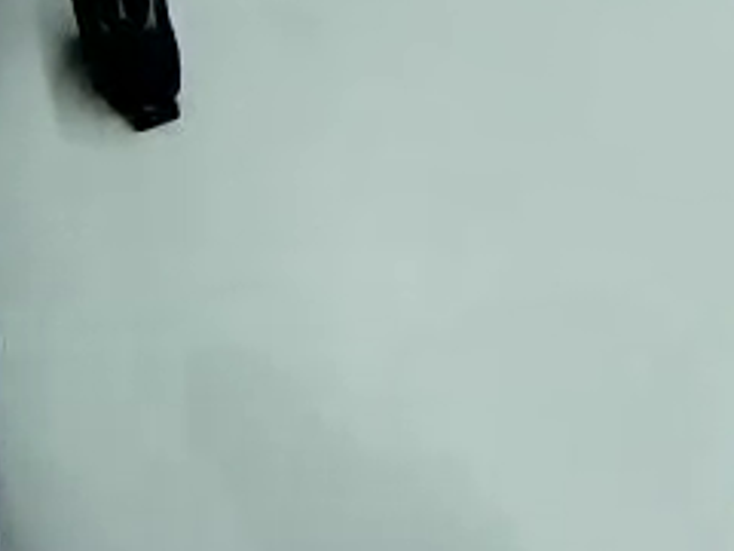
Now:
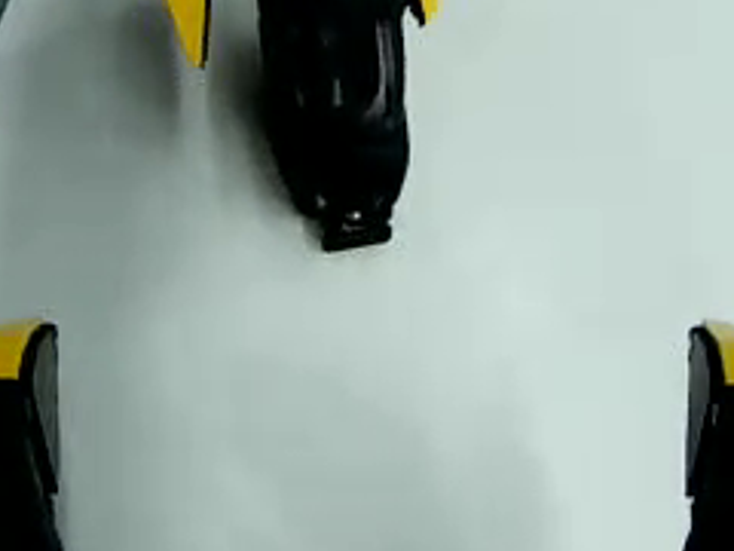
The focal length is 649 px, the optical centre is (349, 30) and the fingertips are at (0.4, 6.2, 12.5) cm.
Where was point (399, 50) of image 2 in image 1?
out of view
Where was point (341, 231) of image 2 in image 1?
[143, 115]
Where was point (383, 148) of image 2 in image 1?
[159, 46]
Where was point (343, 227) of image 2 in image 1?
[145, 112]
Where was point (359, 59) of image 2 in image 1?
out of view
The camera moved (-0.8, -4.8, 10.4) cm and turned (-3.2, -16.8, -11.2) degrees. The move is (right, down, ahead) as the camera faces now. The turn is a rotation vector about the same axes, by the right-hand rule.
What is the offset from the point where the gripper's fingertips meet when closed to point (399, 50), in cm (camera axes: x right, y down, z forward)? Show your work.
In image 1: out of view, so can't triangulate
Estimated depth ≈ 20.5 cm
Right of the camera = (x - centre x) · depth / focal length = (399 - 349) · 20.5 / 649 = 1.6 cm
Down from the camera = (y - centre y) · depth / focal length = (50 - 30) · 20.5 / 649 = 0.6 cm
Offset = (right, down, depth) - fingertips = (1.6, 0.6, 20.5) - (0.4, 6.2, 12.5) = (1.2, -5.6, 8.0) cm
Between the fingers? no
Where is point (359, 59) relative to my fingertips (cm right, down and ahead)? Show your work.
In image 1: out of view, so can't triangulate
Estimated depth ≈ 19.4 cm
Right of the camera = (x - centre x) · depth / focal length = (359 - 349) · 19.4 / 649 = 0.3 cm
Down from the camera = (y - centre y) · depth / focal length = (59 - 30) · 19.4 / 649 = 0.9 cm
Offset = (right, down, depth) - fingertips = (0.3, 0.9, 19.4) - (0.4, 6.2, 12.5) = (-0.1, -5.3, 6.9) cm
Between the fingers? no
